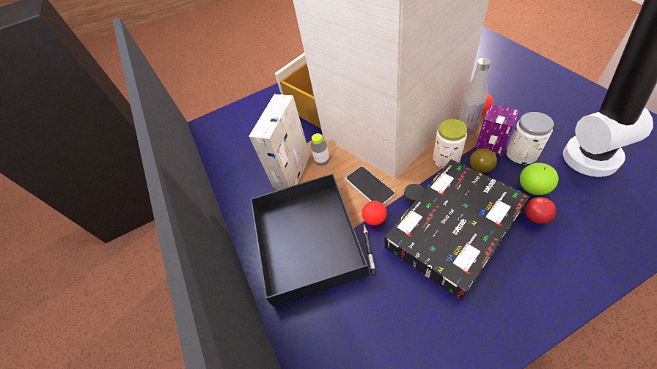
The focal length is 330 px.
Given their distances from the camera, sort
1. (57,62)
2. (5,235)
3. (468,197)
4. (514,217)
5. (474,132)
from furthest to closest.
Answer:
(5,235) → (57,62) → (474,132) → (468,197) → (514,217)

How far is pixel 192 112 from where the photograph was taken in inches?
91.77

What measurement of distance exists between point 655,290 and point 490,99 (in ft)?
3.349

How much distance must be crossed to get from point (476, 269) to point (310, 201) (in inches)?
17.77

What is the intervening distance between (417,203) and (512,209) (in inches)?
8.41

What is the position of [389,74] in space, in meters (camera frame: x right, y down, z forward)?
(0.127, -0.228, 0.678)

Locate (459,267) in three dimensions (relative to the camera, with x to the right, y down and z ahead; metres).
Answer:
(0.280, 0.178, 0.702)

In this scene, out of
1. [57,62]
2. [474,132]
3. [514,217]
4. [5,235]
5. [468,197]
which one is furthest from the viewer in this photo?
[5,235]

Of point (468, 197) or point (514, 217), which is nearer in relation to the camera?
point (514, 217)

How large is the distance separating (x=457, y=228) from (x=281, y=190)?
0.456 meters

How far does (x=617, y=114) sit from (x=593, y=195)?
0.660 feet

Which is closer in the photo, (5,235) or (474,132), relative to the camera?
(474,132)

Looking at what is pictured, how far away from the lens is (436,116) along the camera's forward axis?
928mm

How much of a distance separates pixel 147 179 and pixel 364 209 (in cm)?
49.4

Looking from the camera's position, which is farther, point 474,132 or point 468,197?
point 474,132

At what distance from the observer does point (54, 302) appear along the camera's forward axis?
62.04 inches

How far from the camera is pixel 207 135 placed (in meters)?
1.172

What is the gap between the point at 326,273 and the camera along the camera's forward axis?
0.793 m

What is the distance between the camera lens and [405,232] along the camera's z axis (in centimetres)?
77.0

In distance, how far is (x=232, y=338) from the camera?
1.553 feet

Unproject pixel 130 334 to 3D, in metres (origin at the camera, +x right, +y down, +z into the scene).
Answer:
(-0.864, 0.653, 1.430)

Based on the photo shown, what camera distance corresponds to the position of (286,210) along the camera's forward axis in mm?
921

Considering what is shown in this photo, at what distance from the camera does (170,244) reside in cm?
44.2
